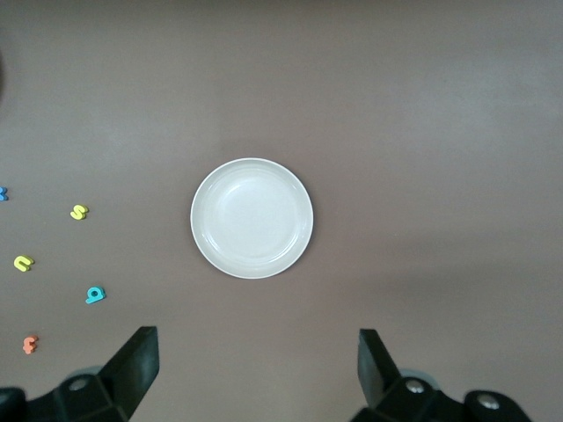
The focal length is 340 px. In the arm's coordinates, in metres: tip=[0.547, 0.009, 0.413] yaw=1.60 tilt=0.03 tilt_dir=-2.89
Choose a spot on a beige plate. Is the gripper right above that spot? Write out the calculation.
Beige plate: pixel (251, 218)
Where the gripper would land: (276, 226)
Gap right in the image ~ -0.043 m
Gap up in the image ~ 0.014 m
Image right, in the arm's axes = (cos(yaw), sin(yaw)) = (cos(1.60), sin(1.60)) = (-0.029, 1.000)
Image up, in the arm's axes = (-sin(yaw), cos(yaw)) = (-1.000, -0.029)
Move = gap right * image right + gap up * image up = -0.043 * (-0.029, 1.000) + 0.014 * (-1.000, -0.029) = (-0.013, -0.043) m
New position = tip + move = (0.547, 0.009) + (-0.013, -0.043) = (0.534, -0.034) m
Length of the move = sqrt((-0.013)**2 + (-0.043)**2) = 0.045 m
Lined up (within 0.02 m)? 0.045 >= 0.02, so no
